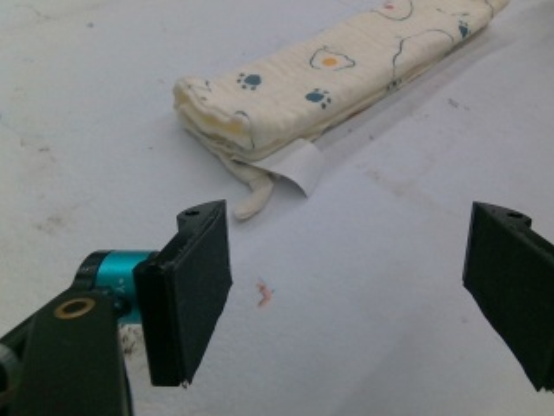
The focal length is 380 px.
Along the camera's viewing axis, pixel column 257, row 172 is 20.1 cm out.
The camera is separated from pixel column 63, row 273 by 17.1 cm.
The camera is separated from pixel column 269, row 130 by 18.6 cm.
